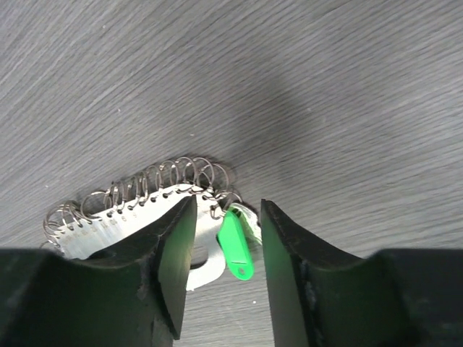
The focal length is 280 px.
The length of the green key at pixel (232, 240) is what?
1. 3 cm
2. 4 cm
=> 2
